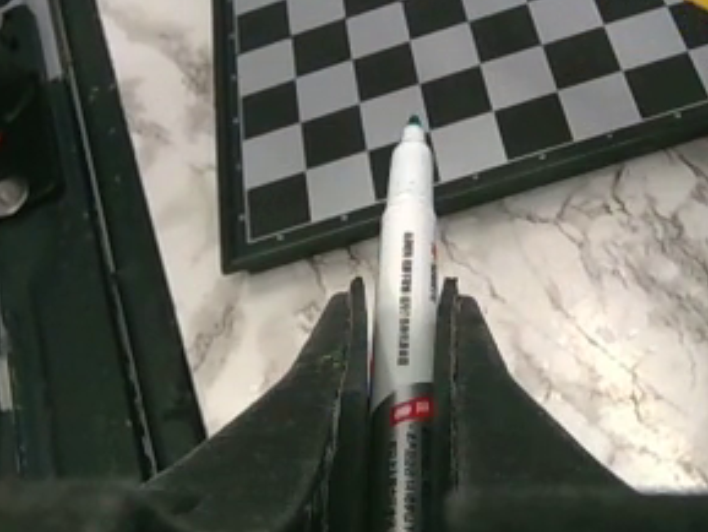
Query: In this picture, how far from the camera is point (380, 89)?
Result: 54.1cm
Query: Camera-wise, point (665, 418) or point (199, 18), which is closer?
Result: point (665, 418)
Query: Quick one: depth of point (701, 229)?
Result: 45.3cm
